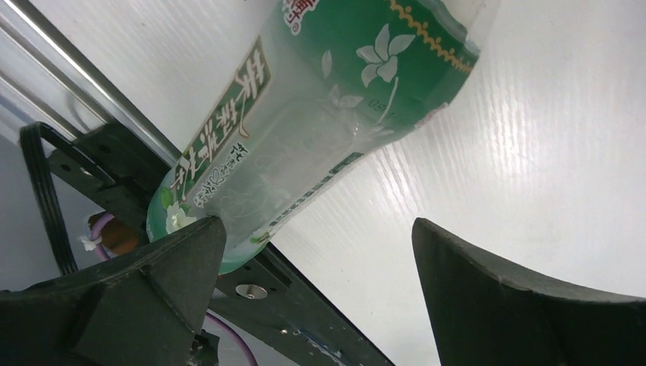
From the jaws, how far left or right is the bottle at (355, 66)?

1.2 cm right

